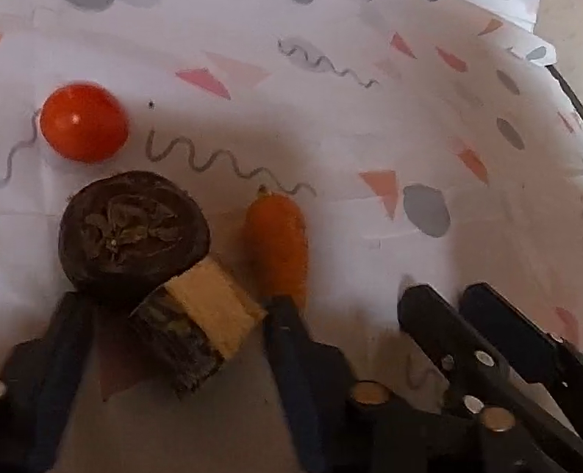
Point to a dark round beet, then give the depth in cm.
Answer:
[134,234], 11.3 cm

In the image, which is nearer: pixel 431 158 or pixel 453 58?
pixel 431 158

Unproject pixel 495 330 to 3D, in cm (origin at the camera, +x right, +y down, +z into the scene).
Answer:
(8.7, 4.0, 17.4)

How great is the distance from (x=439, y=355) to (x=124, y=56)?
0.575ft

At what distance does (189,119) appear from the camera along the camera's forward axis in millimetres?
174

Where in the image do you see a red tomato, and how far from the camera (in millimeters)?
[84,121], 130 millimeters

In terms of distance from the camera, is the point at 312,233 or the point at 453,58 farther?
the point at 453,58

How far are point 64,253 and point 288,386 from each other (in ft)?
0.221

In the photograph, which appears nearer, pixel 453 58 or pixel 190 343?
pixel 190 343

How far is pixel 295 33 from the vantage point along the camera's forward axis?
24.9cm

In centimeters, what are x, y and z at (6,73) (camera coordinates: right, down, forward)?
(-10.9, -6.3, 14.3)

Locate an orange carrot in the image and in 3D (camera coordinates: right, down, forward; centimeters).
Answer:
(279, 242), at (-0.4, 0.2, 14.5)

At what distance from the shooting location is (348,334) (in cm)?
15.6

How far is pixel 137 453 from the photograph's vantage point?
0.104m

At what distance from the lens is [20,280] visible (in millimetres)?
111

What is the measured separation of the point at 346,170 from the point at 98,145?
0.109 m

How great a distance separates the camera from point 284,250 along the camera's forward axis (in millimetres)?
144

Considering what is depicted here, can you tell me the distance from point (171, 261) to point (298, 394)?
49mm

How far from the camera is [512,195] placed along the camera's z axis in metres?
0.263

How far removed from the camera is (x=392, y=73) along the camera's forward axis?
275 mm
